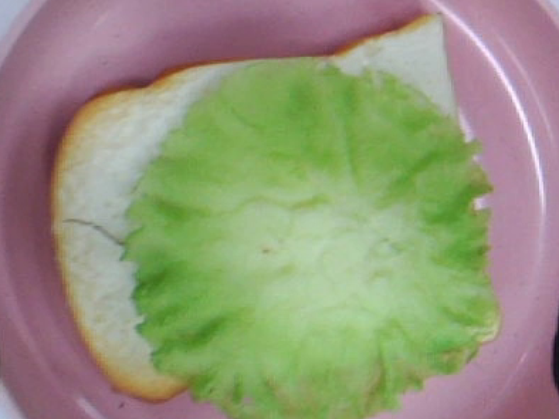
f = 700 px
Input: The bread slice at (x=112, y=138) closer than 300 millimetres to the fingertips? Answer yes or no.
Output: Yes.
